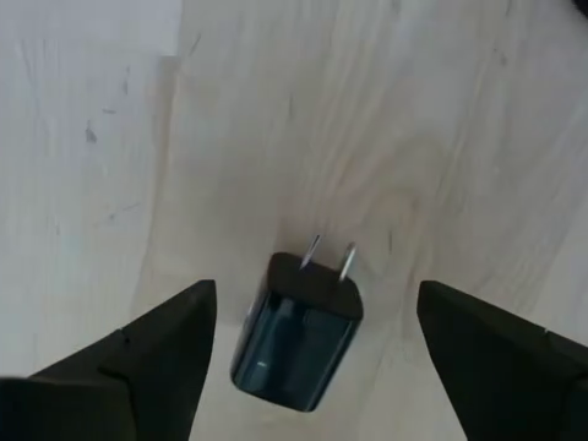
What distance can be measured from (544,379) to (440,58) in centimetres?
9.2

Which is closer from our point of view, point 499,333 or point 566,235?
point 499,333

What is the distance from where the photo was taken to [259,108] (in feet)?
0.409

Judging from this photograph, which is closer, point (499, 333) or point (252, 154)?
point (499, 333)

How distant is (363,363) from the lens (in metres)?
0.154

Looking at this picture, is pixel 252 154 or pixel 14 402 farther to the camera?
pixel 252 154

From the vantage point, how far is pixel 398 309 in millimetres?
146

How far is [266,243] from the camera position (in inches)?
5.48

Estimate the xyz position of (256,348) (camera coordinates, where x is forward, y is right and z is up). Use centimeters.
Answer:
(11.7, -1.1, -3.8)

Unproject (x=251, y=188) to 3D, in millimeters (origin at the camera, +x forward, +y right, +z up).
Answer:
(133, -14, 11)

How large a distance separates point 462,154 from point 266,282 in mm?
74

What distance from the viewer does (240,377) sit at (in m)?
0.121

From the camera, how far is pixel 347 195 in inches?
5.23

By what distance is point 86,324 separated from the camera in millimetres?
152

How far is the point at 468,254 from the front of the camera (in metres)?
0.138

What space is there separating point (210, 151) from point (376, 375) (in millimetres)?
106

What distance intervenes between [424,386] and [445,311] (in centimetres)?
7.9

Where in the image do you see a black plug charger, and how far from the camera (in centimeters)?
(298, 333), 11.5 centimeters
